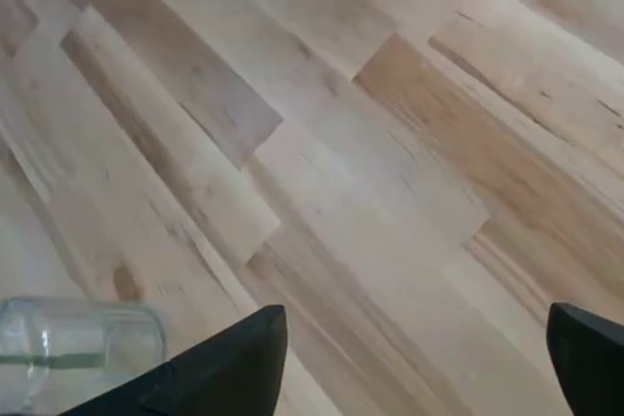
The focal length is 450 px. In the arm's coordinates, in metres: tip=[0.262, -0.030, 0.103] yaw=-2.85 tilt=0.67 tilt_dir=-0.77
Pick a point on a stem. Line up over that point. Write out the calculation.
Stem: pixel (88, 360)
Where the gripper would land: (487, 333)
Offset right in the picture ≈ -0.199 m
Offset up in the picture ≈ -0.015 m
Picture right, in the arm's axes = (cos(yaw), sin(yaw)) = (cos(-2.85), sin(-2.85)) = (-0.958, -0.287)
Picture up, in the arm's axes = (-sin(yaw), cos(yaw)) = (0.287, -0.958)
Move = offset right · picture right + offset up · picture up = -0.199 · (-0.958, -0.287) + (-0.015) · (0.287, -0.958) = (0.186, 0.071) m
Goal = tip + move = (0.262, -0.030) + (0.186, 0.071) = (0.448, 0.041) m
Distance to move = √(0.186² + 0.071²) = 0.199 m
Lined up to begin with (within 0.02 m)? 0.199 ≥ 0.02, so no
